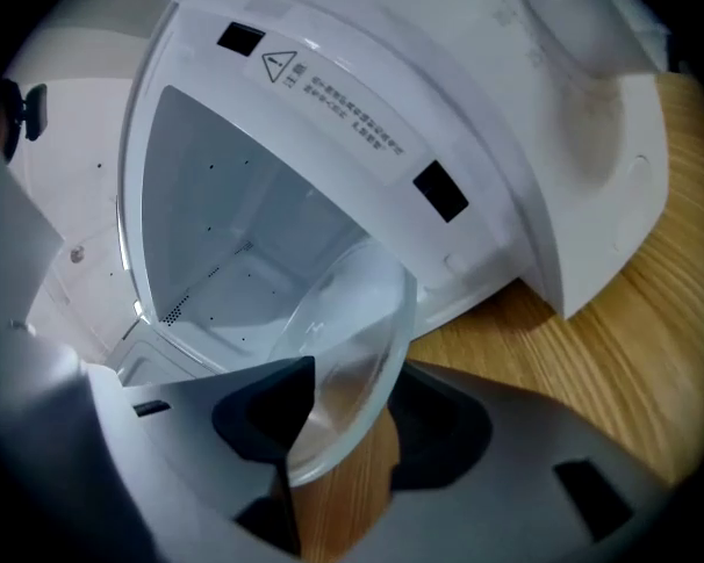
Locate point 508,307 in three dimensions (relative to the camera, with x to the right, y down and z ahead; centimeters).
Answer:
(9.5, 1.7, 8.6)

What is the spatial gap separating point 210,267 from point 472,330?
36.5 cm

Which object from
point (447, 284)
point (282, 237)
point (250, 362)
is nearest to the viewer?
point (447, 284)

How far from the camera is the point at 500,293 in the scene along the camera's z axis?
0.09 m

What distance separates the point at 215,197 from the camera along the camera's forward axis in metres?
0.18

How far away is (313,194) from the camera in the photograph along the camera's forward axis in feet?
0.94

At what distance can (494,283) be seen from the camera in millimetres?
77

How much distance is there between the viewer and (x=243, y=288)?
0.31m

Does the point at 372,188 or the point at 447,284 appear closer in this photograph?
the point at 372,188

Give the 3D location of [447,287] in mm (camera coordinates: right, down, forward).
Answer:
(48, 3, 81)

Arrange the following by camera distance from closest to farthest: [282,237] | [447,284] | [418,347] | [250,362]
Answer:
[447,284]
[418,347]
[250,362]
[282,237]

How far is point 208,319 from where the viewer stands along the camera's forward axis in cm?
23.0

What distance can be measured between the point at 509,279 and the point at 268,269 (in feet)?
1.32

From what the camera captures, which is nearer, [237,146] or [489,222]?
[489,222]

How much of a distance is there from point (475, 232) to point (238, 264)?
38.6cm

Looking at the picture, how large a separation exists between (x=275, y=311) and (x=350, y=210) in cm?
31.9

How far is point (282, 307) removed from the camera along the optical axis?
34.3cm

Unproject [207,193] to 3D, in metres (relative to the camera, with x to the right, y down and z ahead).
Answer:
(-0.170, -0.102, 0.156)

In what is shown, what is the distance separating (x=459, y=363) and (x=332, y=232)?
30.2 centimetres

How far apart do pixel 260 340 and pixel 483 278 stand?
319 mm

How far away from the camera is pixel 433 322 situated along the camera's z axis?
9.8cm

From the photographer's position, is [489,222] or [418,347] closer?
[489,222]

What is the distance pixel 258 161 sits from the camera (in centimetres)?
20.0
